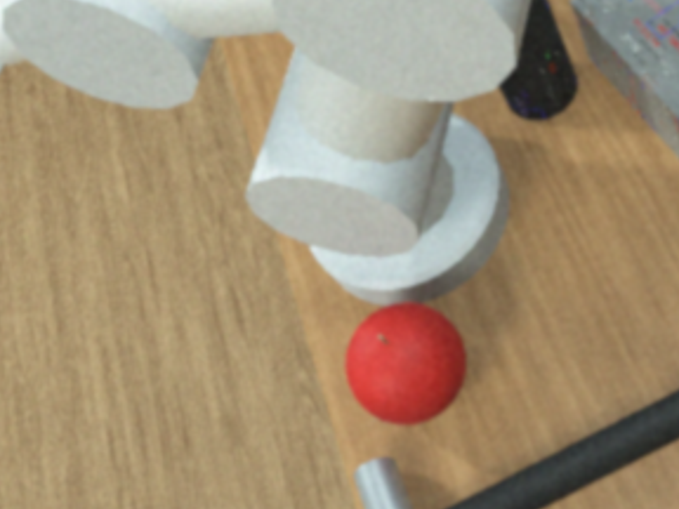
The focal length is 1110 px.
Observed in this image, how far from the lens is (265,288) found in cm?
174.3

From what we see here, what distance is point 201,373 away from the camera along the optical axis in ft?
5.645

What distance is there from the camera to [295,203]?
0.654 m

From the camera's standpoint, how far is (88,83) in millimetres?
639

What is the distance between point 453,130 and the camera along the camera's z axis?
2.436 ft

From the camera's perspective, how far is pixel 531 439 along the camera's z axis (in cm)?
66.6

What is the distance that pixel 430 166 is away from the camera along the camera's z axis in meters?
0.650

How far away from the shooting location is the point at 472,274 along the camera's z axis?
28.46 inches
